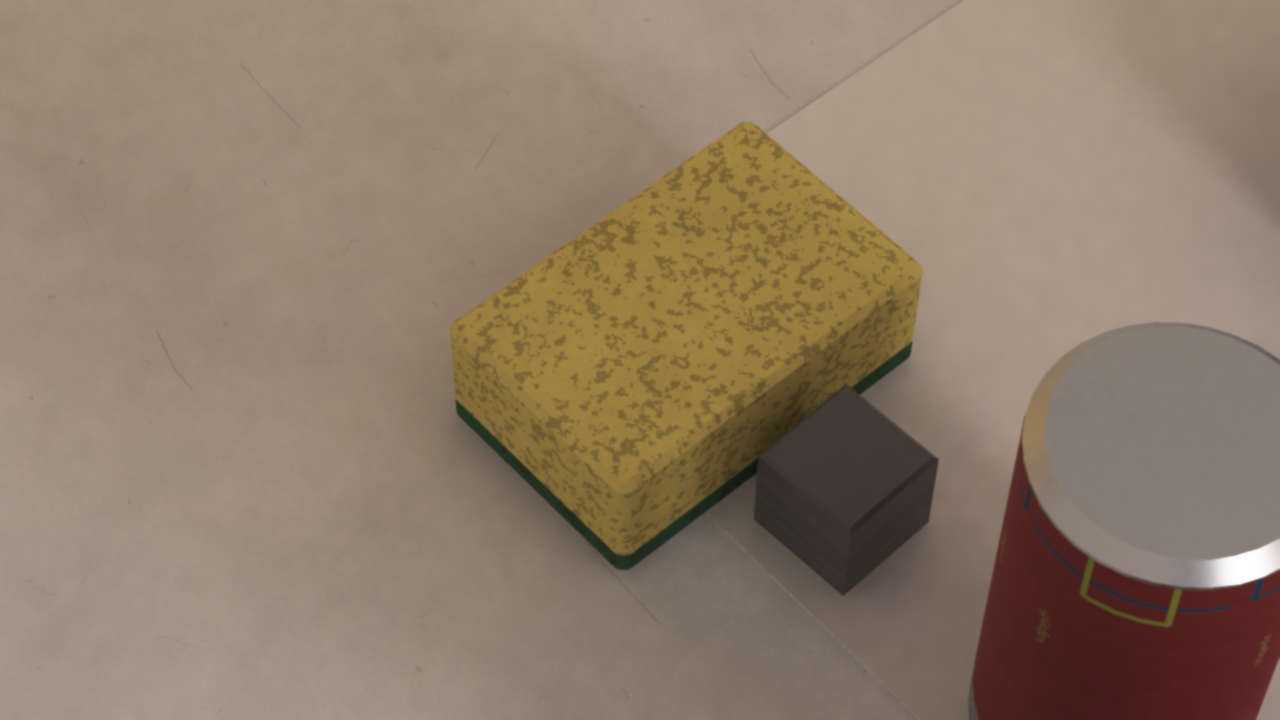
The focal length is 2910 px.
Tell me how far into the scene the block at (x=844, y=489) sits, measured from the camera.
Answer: That's 700 mm.
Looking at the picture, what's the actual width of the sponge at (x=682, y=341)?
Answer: 71 mm, roughly.
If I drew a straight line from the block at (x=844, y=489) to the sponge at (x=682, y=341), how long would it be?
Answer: They're about 55 mm apart.
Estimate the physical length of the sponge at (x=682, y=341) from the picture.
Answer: Estimated 109 mm.
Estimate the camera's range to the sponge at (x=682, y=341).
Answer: The sponge at (x=682, y=341) sits about 716 mm away.
